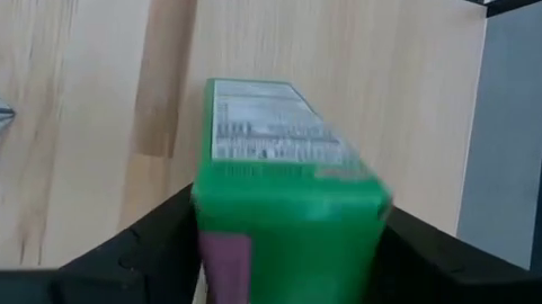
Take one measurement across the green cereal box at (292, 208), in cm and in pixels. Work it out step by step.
Actual size ≈ 3.8 cm
Endpoints: (196, 208), (390, 208)
Apparent size = 390 - 196 = 194 px
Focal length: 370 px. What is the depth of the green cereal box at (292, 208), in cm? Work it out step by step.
Depth = focal length * actual size / apparent size = 370 * 3.8 / 194 = 7.2 cm
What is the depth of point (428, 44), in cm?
23.8
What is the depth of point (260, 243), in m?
0.07
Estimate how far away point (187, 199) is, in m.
0.09
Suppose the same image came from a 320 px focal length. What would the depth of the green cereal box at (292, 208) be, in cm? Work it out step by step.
Depth = focal length * actual size / apparent size = 320 * 3.8 / 194 = 6.3 cm
